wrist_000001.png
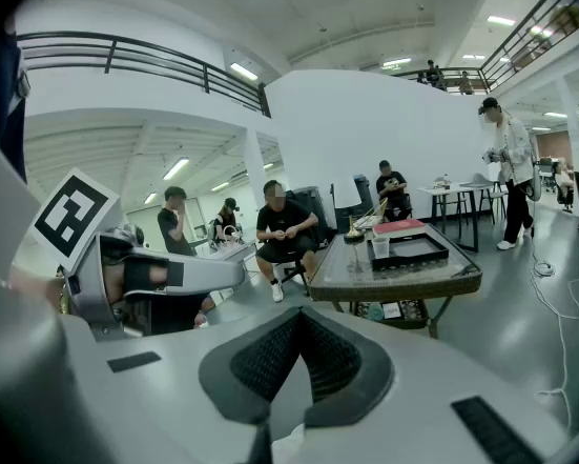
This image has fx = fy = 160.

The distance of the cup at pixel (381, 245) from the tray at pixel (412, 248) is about 20 centimetres.
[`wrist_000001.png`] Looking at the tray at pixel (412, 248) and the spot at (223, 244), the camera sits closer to the tray at pixel (412, 248).
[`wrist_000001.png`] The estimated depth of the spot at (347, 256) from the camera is 75 centimetres.
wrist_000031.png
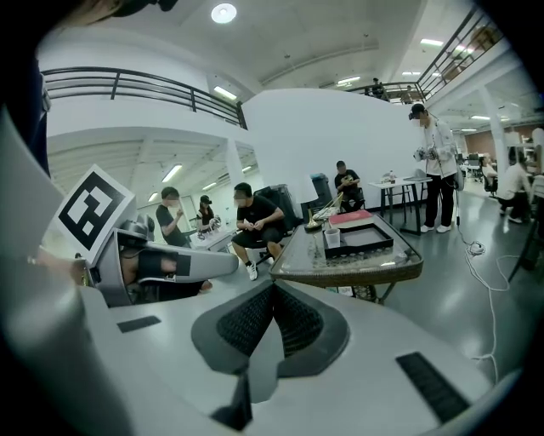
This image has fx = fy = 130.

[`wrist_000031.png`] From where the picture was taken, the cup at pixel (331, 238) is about 52 centimetres away.
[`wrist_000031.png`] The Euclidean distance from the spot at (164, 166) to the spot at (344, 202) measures 448 centimetres.
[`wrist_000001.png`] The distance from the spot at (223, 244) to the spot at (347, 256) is 184 centimetres.
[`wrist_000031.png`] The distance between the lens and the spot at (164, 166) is 275 centimetres.
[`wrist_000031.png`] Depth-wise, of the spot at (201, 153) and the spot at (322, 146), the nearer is the spot at (322, 146).
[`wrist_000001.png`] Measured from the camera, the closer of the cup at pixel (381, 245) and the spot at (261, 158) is the cup at pixel (381, 245).
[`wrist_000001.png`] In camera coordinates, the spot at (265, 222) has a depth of 168 centimetres.
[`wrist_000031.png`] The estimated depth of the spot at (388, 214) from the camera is 214 centimetres.
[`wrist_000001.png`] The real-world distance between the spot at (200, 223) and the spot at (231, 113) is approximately 433 centimetres.
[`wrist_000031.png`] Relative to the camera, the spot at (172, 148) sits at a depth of 221 centimetres.
